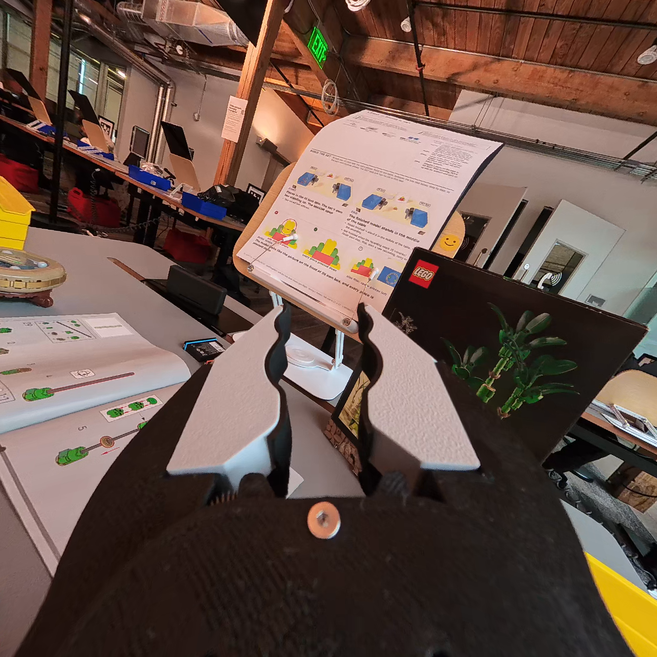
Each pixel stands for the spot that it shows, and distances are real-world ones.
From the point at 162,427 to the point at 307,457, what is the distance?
0.911 ft

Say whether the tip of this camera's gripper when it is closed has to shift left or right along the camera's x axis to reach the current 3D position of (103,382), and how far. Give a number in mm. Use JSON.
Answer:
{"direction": "left", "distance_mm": 228}

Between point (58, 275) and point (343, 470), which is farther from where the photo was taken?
point (58, 275)

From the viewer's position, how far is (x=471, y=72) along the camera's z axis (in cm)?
326.0

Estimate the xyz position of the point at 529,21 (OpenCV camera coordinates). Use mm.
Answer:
(1916, -2919, 2623)

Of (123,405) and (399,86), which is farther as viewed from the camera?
(399,86)

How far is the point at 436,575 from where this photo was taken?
4.4 cm

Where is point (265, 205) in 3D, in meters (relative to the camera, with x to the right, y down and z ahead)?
(-0.114, -0.221, 0.496)

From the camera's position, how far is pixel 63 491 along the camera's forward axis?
0.648 ft

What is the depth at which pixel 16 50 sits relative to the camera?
177.60 inches

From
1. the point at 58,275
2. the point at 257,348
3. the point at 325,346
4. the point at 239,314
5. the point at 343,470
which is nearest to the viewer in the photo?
the point at 257,348

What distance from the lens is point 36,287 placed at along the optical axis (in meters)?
0.350

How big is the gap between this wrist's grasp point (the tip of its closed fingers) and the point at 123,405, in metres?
0.257

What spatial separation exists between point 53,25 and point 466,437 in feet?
27.788

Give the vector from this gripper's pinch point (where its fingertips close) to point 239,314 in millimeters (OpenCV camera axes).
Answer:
(-202, -18, 478)

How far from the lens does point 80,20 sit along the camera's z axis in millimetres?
4444

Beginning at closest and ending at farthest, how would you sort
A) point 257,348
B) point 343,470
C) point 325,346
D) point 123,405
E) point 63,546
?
point 257,348, point 63,546, point 123,405, point 343,470, point 325,346

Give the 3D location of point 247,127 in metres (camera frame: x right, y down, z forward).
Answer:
(-0.957, -2.362, 3.244)

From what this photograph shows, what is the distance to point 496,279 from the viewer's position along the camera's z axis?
24.6 cm

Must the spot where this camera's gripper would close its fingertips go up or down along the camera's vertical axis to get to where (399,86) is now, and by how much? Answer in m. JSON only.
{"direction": "up", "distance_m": 3.828}

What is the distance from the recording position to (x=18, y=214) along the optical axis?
15.81 inches

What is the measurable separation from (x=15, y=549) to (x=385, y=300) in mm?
389

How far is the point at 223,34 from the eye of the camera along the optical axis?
136.98 inches

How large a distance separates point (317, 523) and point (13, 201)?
0.704m

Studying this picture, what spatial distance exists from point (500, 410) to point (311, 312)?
0.274 m

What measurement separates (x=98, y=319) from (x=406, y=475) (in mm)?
488

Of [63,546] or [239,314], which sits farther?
[239,314]
